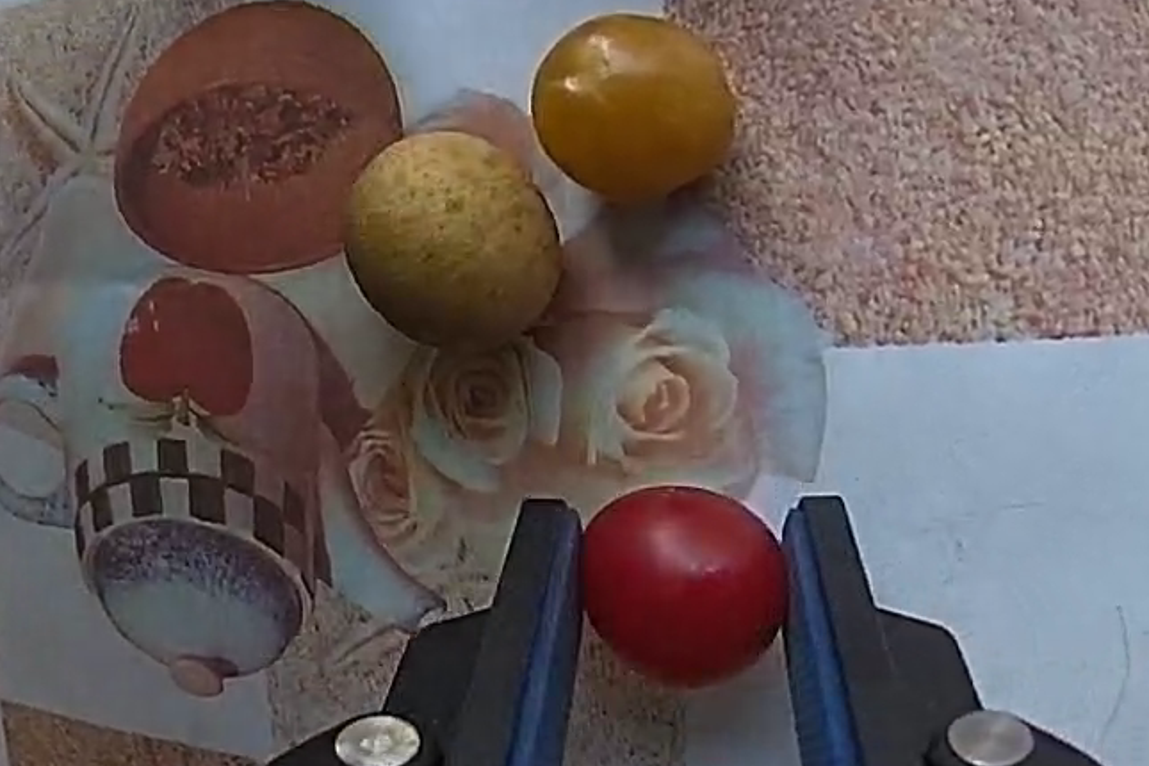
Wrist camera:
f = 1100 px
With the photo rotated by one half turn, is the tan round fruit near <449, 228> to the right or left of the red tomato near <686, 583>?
right

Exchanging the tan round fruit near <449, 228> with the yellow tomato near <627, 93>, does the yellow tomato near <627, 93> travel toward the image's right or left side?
left

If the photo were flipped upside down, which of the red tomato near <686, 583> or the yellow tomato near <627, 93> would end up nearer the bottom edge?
the yellow tomato

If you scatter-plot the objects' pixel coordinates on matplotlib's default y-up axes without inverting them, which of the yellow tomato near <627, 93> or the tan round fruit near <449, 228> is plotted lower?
the yellow tomato

